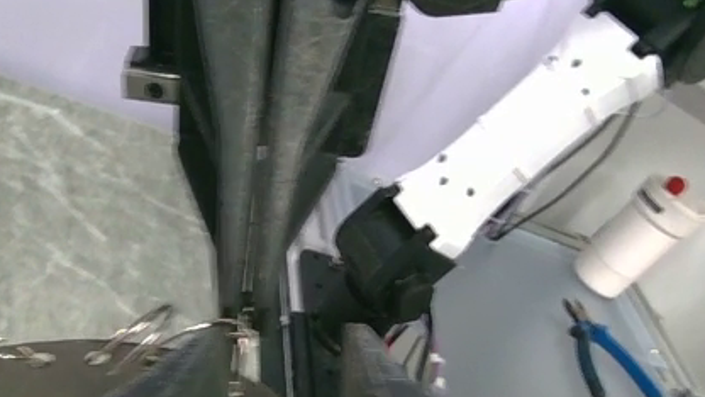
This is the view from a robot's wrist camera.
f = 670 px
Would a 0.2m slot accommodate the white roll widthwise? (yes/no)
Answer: Yes.
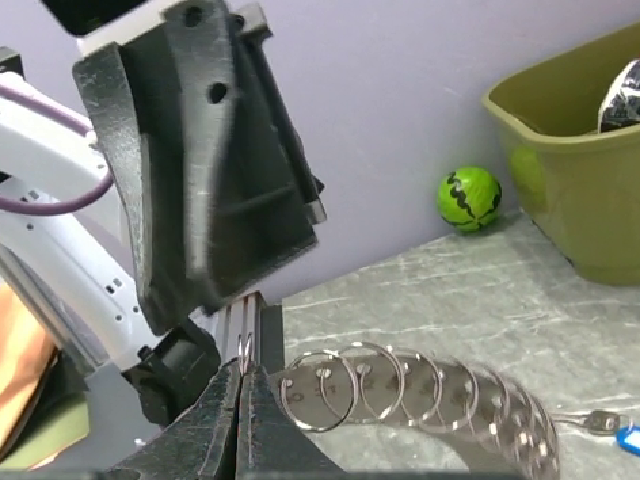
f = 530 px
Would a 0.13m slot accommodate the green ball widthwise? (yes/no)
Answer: Yes.
